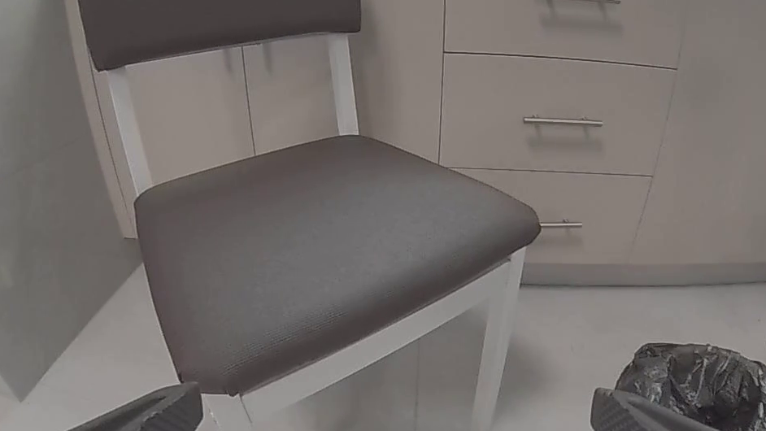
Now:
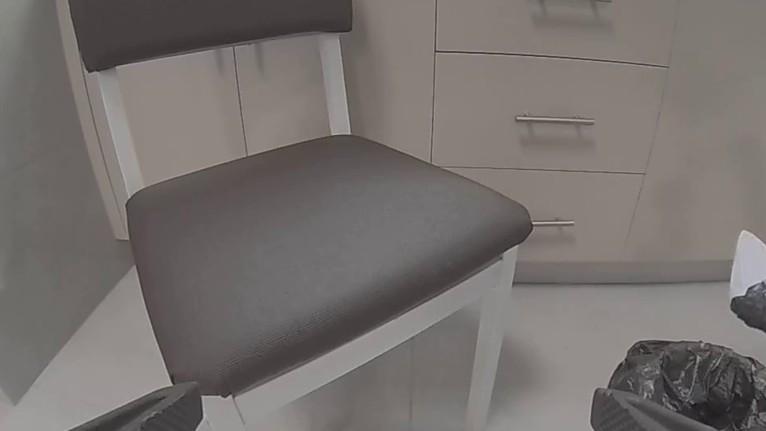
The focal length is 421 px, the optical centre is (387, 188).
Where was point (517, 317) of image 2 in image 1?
[525, 319]
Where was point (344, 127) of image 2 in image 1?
[352, 127]
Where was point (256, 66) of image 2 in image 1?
[264, 66]
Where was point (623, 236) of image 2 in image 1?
[630, 238]
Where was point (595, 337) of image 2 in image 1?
[602, 340]
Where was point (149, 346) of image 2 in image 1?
[156, 344]
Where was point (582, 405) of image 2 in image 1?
[584, 405]
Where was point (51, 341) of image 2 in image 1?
[58, 338]
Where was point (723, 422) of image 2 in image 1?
[729, 426]
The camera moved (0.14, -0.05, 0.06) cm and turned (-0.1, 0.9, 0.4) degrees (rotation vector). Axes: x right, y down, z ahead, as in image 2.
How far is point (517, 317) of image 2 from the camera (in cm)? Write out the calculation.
In image 1: (525, 319)
Lens distortion: small
Without the rotation = (525, 319) rotated by (0.1, -0.9, -0.4) degrees = (519, 317)
Disparity in x = 519 − 517 = 2 px, too small to triangulate
Estimated depth ≈ 90.9 cm
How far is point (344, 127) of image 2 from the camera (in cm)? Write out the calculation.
In image 1: (352, 127)
Lens distortion: small
Without the rotation = (352, 127) rotated by (0.1, -0.9, -0.4) degrees = (345, 126)
Disparity in x = 345 − 344 = 1 px, too small to triangulate
Estimated depth ≈ 70.1 cm
